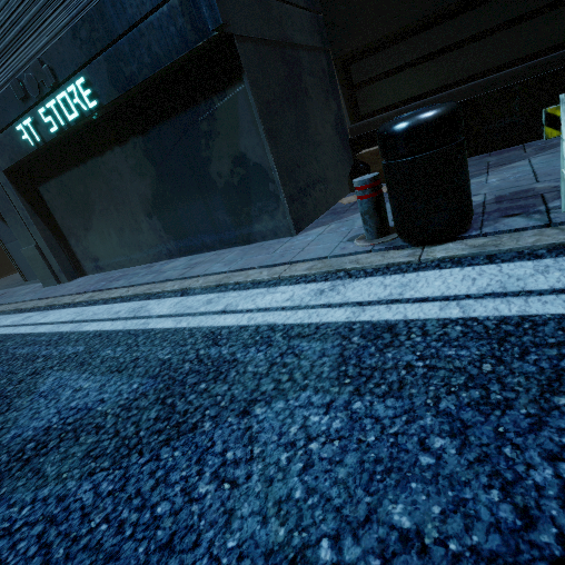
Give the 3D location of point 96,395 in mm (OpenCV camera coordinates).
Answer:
(-1220, 745, 2300)

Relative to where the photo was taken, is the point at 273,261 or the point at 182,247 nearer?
the point at 273,261

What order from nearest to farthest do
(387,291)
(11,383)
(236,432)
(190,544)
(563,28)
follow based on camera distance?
(190,544) → (236,432) → (387,291) → (11,383) → (563,28)

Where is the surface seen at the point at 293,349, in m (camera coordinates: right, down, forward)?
(0.06, 0.40, 2.04)

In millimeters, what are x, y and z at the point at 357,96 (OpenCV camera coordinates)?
(1328, -3267, 6481)

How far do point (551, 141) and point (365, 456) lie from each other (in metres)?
5.38

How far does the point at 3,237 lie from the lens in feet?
30.1

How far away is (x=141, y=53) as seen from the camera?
409 centimetres

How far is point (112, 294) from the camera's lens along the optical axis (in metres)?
4.89

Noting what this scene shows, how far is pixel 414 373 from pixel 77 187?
6.32 metres

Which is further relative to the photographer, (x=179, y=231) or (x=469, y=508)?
(x=179, y=231)

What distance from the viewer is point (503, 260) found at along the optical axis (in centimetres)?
229

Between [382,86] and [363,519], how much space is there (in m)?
6.75

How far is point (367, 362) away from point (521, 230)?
1.66 m

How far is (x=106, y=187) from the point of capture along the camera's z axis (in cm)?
570

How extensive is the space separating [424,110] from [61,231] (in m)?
6.75

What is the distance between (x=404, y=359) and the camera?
1.64 metres

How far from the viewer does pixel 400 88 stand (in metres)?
6.13

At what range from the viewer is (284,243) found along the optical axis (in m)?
4.32

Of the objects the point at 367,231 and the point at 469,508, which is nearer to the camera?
the point at 469,508

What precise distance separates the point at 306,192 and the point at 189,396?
3504mm

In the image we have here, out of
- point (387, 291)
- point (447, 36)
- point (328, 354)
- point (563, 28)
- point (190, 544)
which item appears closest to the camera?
point (190, 544)

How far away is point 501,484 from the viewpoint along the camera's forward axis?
38.7 inches
